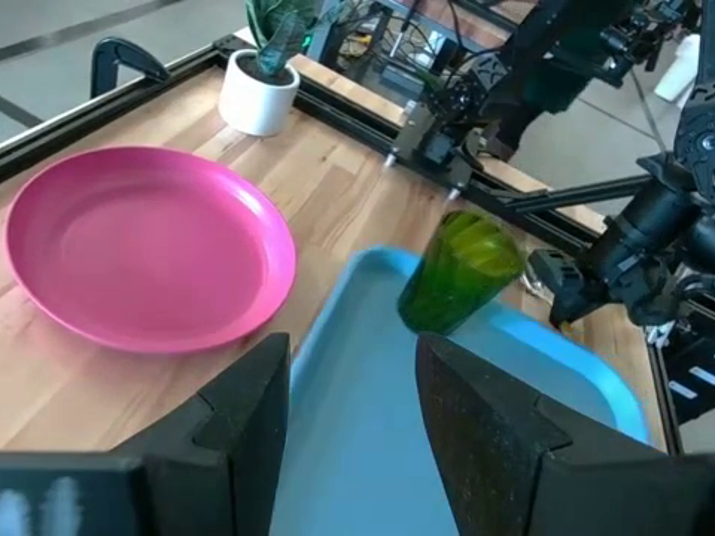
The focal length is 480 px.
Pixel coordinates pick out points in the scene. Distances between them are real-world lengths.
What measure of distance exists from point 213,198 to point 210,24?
2784 mm

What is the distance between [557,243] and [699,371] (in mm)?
317

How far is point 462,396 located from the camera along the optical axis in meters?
0.082

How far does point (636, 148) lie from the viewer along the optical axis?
12.843 feet

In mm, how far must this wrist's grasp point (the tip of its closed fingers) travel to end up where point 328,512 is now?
291

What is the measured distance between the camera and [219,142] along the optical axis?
0.607 metres

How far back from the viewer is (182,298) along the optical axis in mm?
419

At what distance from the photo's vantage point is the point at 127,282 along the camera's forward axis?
40.8 cm

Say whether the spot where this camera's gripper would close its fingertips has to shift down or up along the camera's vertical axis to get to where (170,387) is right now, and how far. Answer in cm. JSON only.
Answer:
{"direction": "down", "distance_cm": 7.5}

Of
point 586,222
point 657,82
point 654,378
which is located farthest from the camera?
point 657,82

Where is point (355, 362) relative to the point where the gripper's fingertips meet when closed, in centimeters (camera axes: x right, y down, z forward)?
(-0.4, 6.9, 34.6)

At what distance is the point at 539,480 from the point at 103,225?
464 millimetres

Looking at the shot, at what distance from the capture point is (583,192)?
28.10 inches

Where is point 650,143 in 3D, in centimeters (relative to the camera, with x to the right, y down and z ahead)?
(234.6, -100.3, 409.7)

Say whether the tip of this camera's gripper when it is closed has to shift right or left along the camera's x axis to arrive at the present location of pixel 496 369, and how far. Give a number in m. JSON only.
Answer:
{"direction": "right", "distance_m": 0.024}

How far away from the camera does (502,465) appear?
7.0cm

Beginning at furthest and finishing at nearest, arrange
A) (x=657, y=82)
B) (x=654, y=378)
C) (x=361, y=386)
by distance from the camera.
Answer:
1. (x=657, y=82)
2. (x=654, y=378)
3. (x=361, y=386)

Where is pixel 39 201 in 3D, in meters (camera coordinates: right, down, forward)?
(-0.282, -0.059, 0.402)

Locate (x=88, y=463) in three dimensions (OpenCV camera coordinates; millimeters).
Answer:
(-20, 14, 33)

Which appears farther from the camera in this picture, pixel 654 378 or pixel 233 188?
pixel 654 378

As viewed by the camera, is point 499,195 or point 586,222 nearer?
point 499,195

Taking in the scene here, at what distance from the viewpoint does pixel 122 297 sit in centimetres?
39.6

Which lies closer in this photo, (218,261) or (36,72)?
(218,261)

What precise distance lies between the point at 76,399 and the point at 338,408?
207 millimetres

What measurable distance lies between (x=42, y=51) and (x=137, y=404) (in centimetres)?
229.7

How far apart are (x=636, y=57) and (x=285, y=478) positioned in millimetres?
1645

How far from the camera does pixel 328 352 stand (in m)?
0.450
